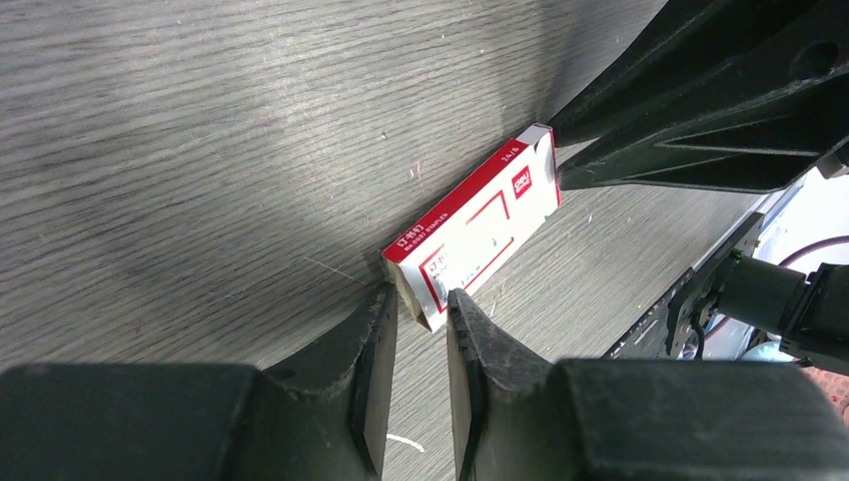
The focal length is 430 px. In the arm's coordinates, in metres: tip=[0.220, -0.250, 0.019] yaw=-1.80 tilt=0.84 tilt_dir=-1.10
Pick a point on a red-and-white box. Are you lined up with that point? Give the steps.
Red-and-white box: pixel (450, 253)
Spot straight below the gripper: (416, 295)
Error right in the image ≈ 0.010 m
Error up in the image ≈ 0.015 m
Image right, in the arm's axes = (cos(yaw), sin(yaw)) = (cos(-1.80), sin(-1.80)) = (-0.227, -0.974)
Image up, in the arm's axes = (-sin(yaw), cos(yaw)) = (0.974, -0.227)
Move = error right × image right + error up × image up = 0.010 × (-0.227, -0.974) + 0.015 × (0.974, -0.227) = (0.012, -0.013) m
Target = tip + move = (0.220, -0.250) + (0.012, -0.013) = (0.232, -0.263) m
Distance to move = √(0.012² + (-0.013)²) = 0.018 m
Lined up (within 0.02 m)? 0.018 < 0.02, so yes
